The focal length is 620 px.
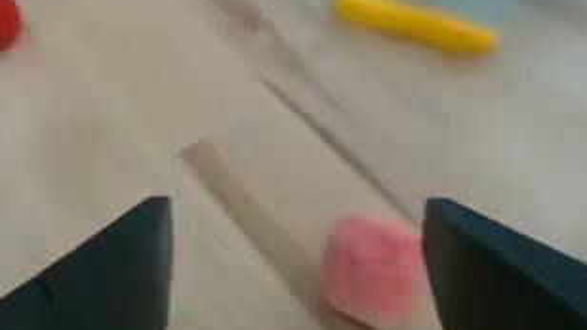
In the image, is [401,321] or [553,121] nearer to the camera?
[401,321]

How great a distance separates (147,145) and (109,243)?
0.125 metres

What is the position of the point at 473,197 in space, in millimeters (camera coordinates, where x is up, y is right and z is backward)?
(-10, 56, -201)

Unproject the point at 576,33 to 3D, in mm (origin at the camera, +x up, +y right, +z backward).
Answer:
(52, 112, -248)

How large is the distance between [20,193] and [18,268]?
2.6cm

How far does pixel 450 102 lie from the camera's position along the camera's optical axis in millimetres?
224

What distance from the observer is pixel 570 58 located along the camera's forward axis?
0.239 metres

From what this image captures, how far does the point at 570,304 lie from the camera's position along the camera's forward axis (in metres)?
0.071

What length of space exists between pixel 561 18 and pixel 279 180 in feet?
0.459

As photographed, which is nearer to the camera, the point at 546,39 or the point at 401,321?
the point at 401,321

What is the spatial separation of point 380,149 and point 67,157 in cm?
10.4

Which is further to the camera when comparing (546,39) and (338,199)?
(546,39)

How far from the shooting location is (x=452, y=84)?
0.751 ft

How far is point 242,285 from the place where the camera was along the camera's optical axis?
0.180m

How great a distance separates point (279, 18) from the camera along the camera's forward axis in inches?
9.71

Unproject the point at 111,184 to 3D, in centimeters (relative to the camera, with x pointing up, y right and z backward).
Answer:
(-0.6, -5.9, -19.7)

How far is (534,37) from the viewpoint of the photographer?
24.6 cm

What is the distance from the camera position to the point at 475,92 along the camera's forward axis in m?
0.227

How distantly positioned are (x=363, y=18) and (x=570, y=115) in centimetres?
8.3

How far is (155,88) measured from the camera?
0.223 m

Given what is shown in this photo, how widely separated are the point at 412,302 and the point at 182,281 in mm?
65
